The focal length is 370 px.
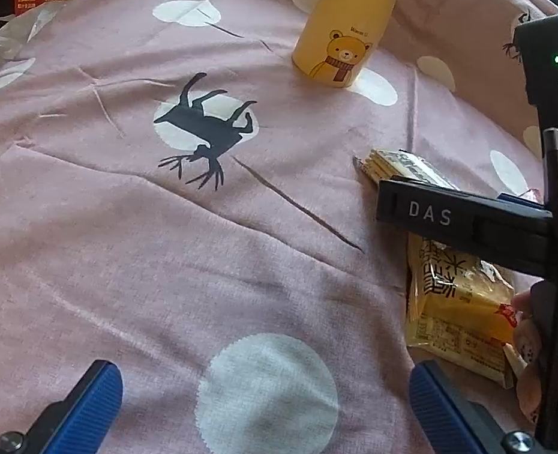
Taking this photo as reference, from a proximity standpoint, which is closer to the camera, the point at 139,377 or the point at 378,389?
the point at 139,377

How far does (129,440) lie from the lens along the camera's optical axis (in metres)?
0.122

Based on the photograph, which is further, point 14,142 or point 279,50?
point 279,50

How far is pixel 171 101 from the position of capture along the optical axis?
0.787 ft

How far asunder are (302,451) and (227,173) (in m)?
0.159

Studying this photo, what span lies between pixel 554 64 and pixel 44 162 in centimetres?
24.9

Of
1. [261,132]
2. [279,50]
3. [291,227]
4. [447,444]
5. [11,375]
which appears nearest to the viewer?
[447,444]

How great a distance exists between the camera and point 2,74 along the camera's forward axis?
8.63 inches

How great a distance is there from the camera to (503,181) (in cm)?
35.2

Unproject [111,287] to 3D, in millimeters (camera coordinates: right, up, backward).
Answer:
(-78, -27, -157)

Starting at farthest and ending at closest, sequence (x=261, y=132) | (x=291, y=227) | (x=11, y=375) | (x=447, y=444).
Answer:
1. (x=261, y=132)
2. (x=291, y=227)
3. (x=11, y=375)
4. (x=447, y=444)

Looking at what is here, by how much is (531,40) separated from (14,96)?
293mm

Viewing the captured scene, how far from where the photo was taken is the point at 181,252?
18.1 cm

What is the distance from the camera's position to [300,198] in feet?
0.759

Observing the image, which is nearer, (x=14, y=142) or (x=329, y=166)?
(x=14, y=142)

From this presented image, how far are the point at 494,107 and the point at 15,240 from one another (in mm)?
587

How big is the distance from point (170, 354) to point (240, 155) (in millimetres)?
132

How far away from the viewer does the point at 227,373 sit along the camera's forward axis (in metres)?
0.156

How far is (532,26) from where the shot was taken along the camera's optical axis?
0.343ft

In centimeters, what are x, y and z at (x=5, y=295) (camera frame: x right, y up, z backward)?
(-12.6, -2.8, -13.3)

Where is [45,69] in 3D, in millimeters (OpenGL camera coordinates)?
(-172, 122, -217)

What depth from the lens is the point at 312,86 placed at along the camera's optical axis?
31.7 centimetres

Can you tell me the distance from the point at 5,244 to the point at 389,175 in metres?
0.237
